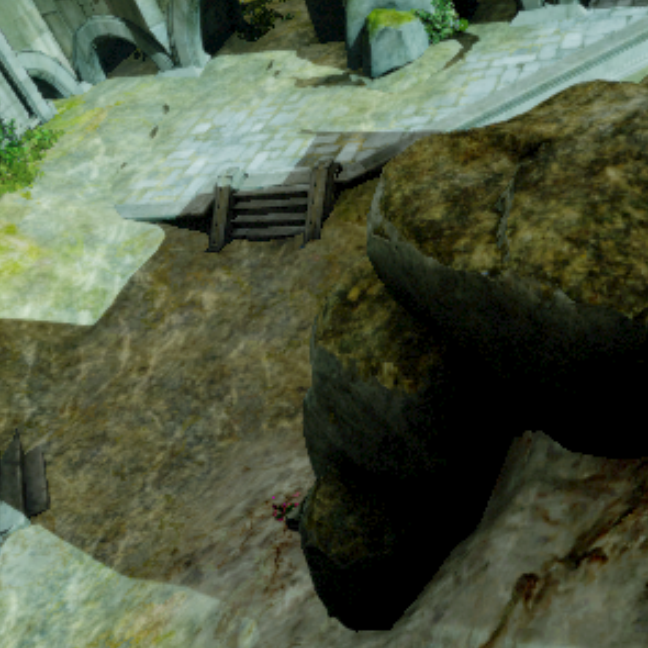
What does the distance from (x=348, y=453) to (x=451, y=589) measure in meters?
1.37

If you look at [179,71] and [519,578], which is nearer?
[519,578]

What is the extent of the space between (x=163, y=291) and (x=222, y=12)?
16242 millimetres

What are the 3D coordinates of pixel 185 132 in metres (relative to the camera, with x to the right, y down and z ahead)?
(-4.40, -6.13, 24.77)

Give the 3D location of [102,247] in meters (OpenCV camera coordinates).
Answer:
(-5.97, -1.97, 20.51)

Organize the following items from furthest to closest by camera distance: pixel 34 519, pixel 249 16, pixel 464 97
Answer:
1. pixel 249 16
2. pixel 464 97
3. pixel 34 519

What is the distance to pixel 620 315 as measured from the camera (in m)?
3.39

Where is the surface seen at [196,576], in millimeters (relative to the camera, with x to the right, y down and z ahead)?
(-1944, 3964, 10796)

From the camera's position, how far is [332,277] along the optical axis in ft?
56.4

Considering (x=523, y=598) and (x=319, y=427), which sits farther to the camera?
(x=319, y=427)

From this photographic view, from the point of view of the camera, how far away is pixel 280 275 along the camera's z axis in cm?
1790

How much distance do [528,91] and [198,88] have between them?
13326 mm

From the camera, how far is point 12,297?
1935cm

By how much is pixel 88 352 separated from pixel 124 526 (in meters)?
5.98

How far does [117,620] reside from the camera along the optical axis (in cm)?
1086

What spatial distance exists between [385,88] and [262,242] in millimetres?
6570

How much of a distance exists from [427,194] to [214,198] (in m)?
16.1

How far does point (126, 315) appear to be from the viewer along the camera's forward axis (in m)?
18.8

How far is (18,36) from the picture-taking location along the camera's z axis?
29.6m

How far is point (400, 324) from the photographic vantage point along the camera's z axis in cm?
510

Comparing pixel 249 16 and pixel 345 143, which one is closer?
pixel 345 143

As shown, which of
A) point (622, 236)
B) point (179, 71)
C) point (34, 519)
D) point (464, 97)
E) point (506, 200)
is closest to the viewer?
point (622, 236)

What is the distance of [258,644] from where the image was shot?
7776mm
